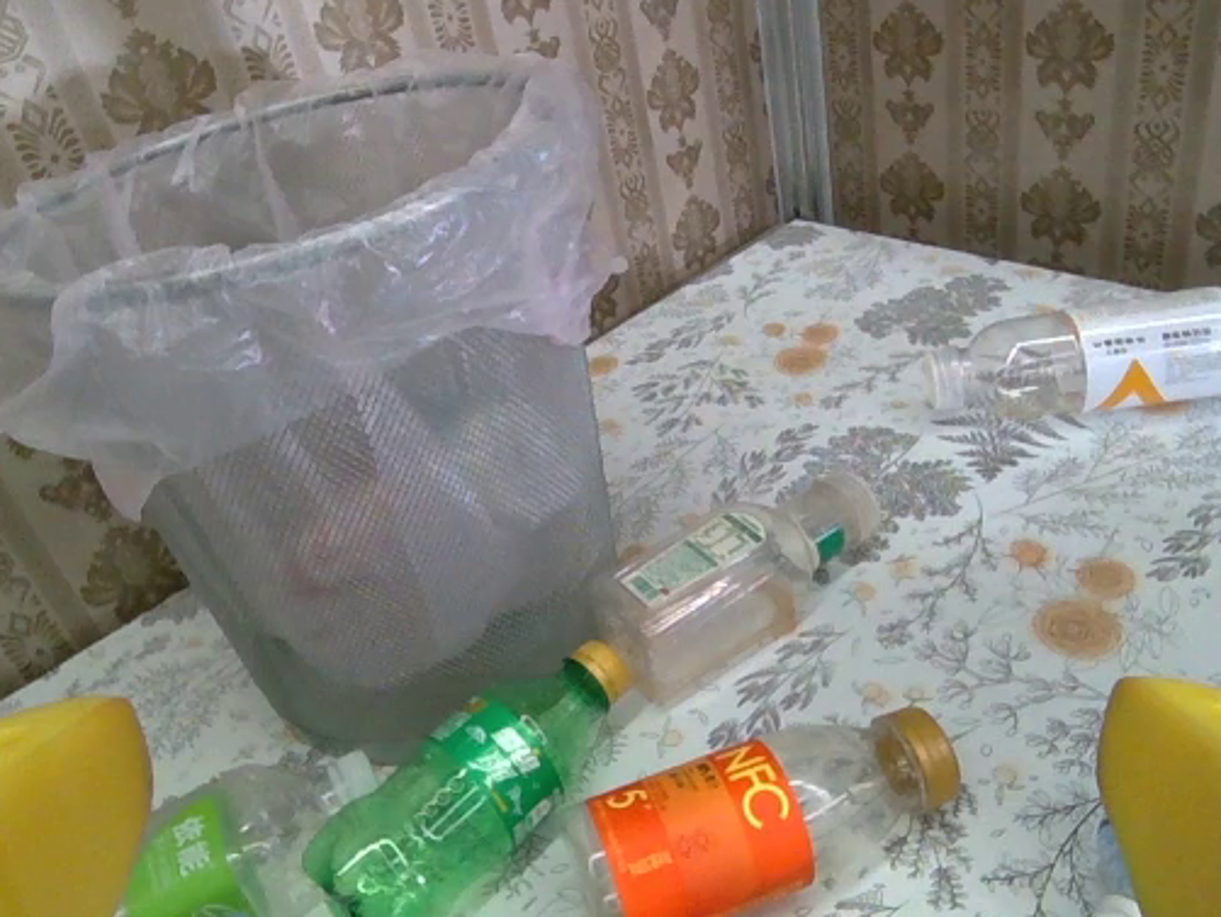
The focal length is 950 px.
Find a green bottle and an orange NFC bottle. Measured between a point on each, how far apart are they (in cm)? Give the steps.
Green bottle: pixel (407, 859), depth: about 37.8 cm
Orange NFC bottle: pixel (730, 830), depth: about 35.1 cm
Gap in the image plane: about 12.8 cm
Depth gap = 37.8 - 35.1 = 2.7 cm
Total distance = sqrt(gap in the image plane^2 + depth gap^2) = sqrt(12.8^2 + 2.7^2) = 13.1 cm
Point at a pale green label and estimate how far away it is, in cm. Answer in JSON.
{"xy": [730, 533], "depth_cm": 48.3}
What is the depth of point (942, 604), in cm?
49.4
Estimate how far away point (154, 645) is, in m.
0.587
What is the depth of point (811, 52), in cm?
90.4
